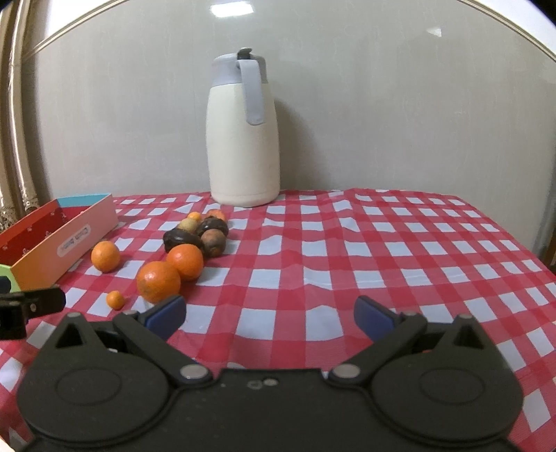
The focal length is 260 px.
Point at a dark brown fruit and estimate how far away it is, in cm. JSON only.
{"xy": [213, 239], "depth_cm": 29.5}
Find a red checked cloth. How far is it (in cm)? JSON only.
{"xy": [275, 301], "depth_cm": 23.4}
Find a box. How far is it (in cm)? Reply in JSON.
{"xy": [62, 240], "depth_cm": 26.6}
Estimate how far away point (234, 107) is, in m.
0.366
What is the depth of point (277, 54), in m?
0.439
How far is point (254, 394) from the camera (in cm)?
5.0
